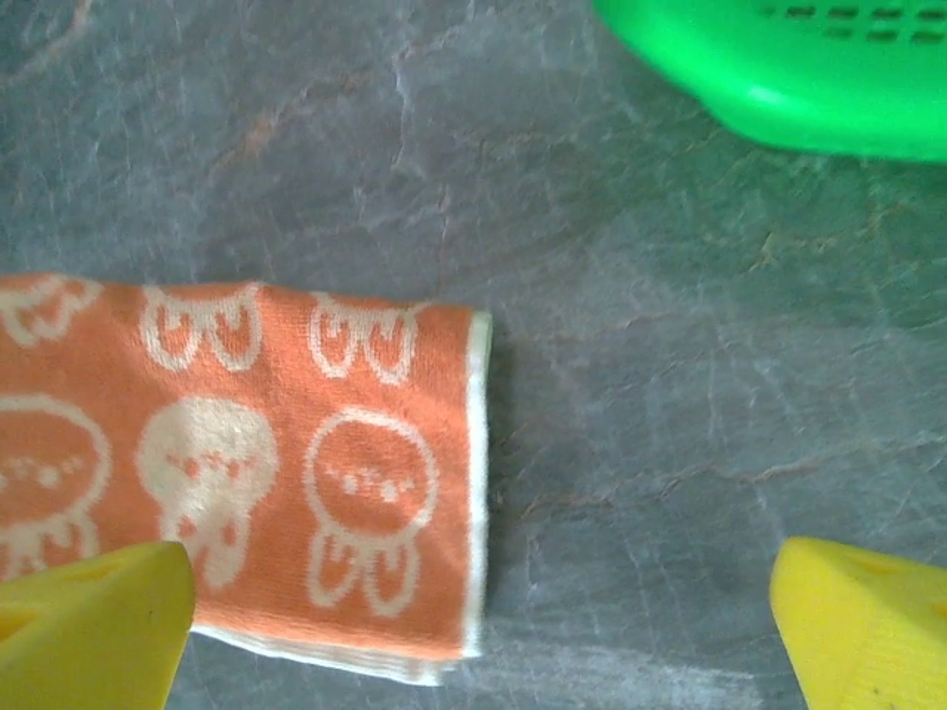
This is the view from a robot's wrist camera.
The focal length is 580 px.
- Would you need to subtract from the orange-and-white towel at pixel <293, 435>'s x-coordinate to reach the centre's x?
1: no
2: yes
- 1: no
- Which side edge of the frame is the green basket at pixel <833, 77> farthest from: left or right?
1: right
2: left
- 2: left
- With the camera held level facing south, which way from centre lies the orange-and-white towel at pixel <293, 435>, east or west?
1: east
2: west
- 1: east
